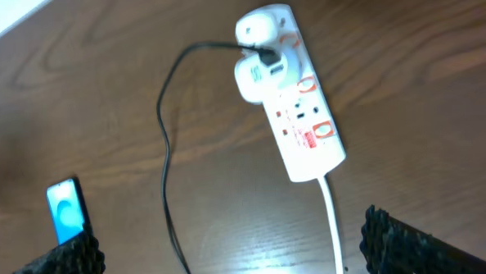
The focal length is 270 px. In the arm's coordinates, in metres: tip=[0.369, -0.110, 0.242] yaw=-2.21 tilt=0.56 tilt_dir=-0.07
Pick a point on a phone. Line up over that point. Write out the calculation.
Phone: at (66, 204)
Where the gripper would land: (287, 182)
Error right in the picture ≈ -0.367 m
Error up in the picture ≈ -0.053 m
Picture right, in the arm's axes = (cos(yaw), sin(yaw)) = (cos(-2.21), sin(-2.21)) = (-0.597, -0.803)
Picture up, in the arm's axes = (-sin(yaw), cos(yaw)) = (0.803, -0.597)
Move = error right · picture right + error up · picture up = -0.367 · (-0.597, -0.803) + (-0.053) · (0.803, -0.597) = (0.177, 0.326) m
New position = tip + move = (0.369, -0.110) + (0.177, 0.326) = (0.546, 0.216) m
Distance to move = √(0.177² + 0.326²) = 0.371 m
Lined up already (within 0.02 m)? 0.371 ≥ 0.02, so no
